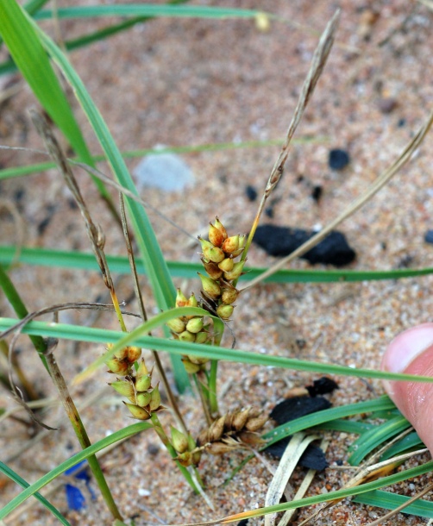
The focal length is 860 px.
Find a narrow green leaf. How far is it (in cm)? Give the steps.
Position in the image: (149, 12)
Endpoints: (39, 12), (272, 15)
Span in pixels = √((272 - 39)² + (15 - 12)²) = 233 px
Actual span ≈ 6.9 cm
Distance from the camera = focal length · actual span / span in pixels = 860 · 6.9 / 233 = 25.5 cm
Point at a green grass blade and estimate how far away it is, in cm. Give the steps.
Position in the image: (132, 206)
Endpoints: (41, 33), (186, 385)
Span in pixels = √((186 - 41)² + (385 - 33)²) = 381 px
Actual span ≈ 8.7 cm
Distance from the camera = focal length · actual span / span in pixels = 860 · 8.7 / 381 = 19.6 cm
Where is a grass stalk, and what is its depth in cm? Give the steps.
Position in the image: (79, 430)
Endpoints: (47, 351), (117, 518)
Span in pixels = √((117 - 47)² + (518 - 351)²) = 181 px
Actual span ≈ 3.7 cm
Distance from the camera = focal length · actual span / span in pixels = 860 · 3.7 / 181 = 17.6 cm
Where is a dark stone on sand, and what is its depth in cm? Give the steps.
Position in the image: (298, 237)
Endpoints: (254, 235), (355, 254)
Span in pixels = √((355 - 254)² + (254 - 235)²) = 103 px
Actual span ≈ 2.9 cm
Distance from the camera = focal length · actual span / span in pixels = 860 · 2.9 / 103 = 24.2 cm
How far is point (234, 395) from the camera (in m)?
0.22
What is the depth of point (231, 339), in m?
0.24
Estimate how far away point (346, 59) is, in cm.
28.2
